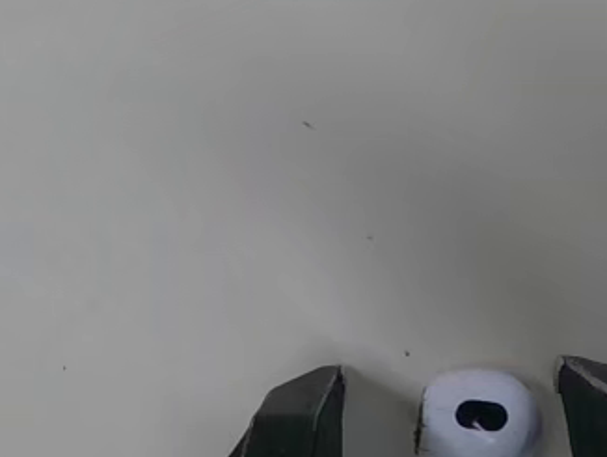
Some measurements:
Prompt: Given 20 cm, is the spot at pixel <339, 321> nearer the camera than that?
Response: yes

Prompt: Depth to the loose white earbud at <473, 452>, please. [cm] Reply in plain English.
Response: Maybe 8.9 cm.

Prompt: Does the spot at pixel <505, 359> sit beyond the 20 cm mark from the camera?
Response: no

